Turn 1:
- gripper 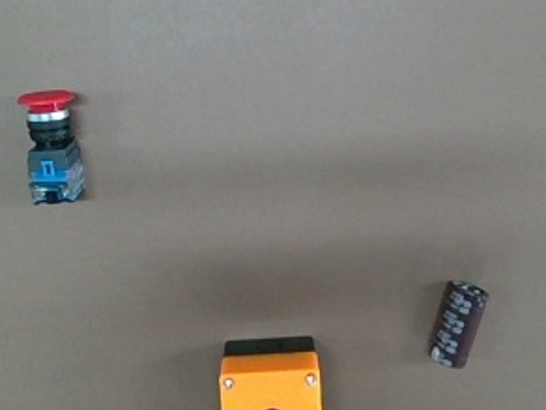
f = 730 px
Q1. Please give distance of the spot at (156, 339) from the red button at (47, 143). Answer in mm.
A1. approximately 178 mm

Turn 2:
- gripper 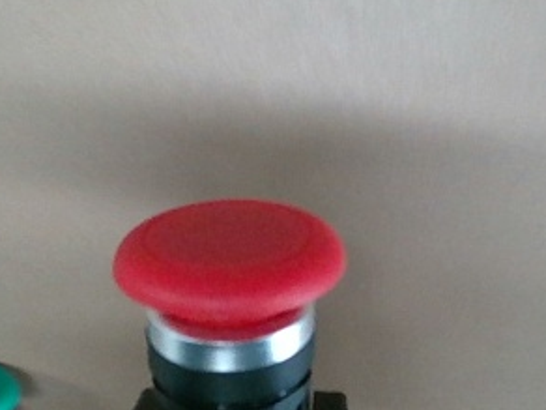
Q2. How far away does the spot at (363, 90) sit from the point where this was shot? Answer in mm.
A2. approximately 233 mm

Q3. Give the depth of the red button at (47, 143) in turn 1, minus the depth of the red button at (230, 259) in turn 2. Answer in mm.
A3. 392 mm

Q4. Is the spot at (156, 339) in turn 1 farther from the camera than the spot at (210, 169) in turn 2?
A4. yes

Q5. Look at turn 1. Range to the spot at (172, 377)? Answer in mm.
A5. approximately 590 mm

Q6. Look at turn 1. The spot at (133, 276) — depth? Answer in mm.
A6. approximately 570 mm

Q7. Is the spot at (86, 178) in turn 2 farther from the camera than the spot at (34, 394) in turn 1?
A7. no

